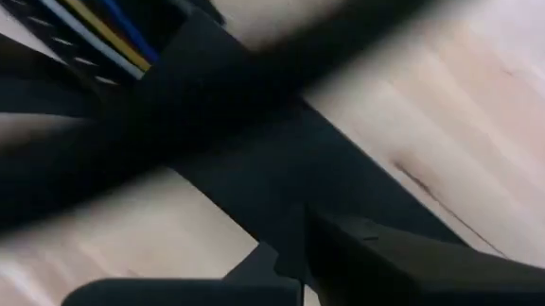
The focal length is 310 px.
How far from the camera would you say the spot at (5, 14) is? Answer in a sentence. The spot at (5, 14) appears at a camera distance of 14.5 centimetres.
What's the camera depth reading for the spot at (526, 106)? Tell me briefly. The scene depth at the spot at (526, 106) is 13.4 centimetres.
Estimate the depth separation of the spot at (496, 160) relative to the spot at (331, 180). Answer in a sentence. Seen from the camera, the spot at (496, 160) lies further off than the spot at (331, 180) by about 2.1 centimetres.
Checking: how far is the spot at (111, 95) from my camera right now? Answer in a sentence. The estimated depth of the spot at (111, 95) from the camera is 12.7 centimetres.
